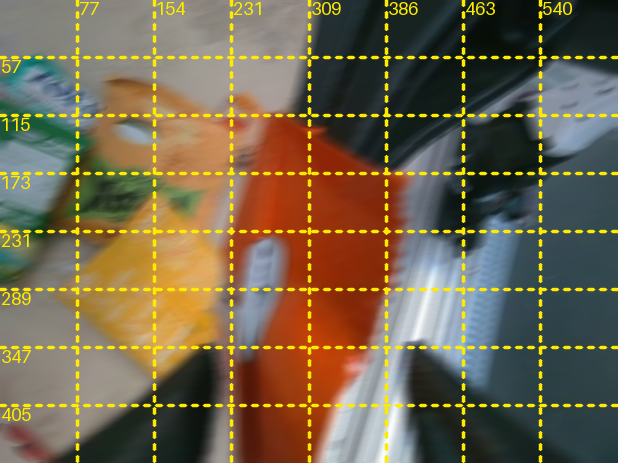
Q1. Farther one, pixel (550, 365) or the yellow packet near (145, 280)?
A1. pixel (550, 365)

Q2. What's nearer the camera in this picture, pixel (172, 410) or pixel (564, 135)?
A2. pixel (172, 410)

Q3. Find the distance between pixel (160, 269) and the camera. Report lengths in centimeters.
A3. 37.0 cm

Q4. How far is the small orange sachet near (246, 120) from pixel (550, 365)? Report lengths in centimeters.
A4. 50.9 cm

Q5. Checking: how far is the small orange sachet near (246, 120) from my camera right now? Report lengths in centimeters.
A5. 46.2 cm

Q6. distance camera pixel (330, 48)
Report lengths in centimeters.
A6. 6.7 cm

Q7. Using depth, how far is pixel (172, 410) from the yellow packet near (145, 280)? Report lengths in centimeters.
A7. 32.0 cm

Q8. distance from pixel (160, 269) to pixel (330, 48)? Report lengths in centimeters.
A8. 34.4 cm

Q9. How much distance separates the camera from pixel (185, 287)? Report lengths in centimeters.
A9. 37.7 cm

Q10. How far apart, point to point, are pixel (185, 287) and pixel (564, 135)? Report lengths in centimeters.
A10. 41.1 cm

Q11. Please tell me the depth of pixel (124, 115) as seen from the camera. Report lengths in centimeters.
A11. 38.5 cm

